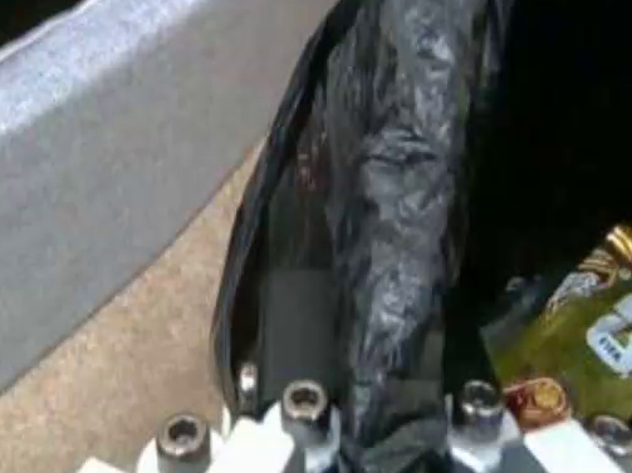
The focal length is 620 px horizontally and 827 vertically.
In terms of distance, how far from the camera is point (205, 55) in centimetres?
48.3

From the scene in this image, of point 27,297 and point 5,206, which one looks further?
point 27,297

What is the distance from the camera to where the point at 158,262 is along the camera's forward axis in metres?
0.540

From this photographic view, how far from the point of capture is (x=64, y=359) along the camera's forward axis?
1.583 feet

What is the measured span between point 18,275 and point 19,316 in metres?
0.033

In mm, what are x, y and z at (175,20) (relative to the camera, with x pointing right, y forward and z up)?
(-101, 440, 116)

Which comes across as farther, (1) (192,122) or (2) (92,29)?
(1) (192,122)

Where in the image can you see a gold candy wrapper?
(616, 320)

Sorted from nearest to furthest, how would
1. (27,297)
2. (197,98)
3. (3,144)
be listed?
1. (3,144)
2. (27,297)
3. (197,98)

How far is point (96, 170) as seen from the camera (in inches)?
16.89

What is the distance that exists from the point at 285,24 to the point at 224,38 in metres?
0.100

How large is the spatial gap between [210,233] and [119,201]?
115 mm

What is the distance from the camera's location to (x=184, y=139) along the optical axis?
50.0 centimetres

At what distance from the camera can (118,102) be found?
0.421 meters

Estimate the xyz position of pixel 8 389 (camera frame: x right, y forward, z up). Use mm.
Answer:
(-238, 464, -89)

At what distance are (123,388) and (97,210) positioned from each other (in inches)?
4.29

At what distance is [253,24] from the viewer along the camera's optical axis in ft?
1.722

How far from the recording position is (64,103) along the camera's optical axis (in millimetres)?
385
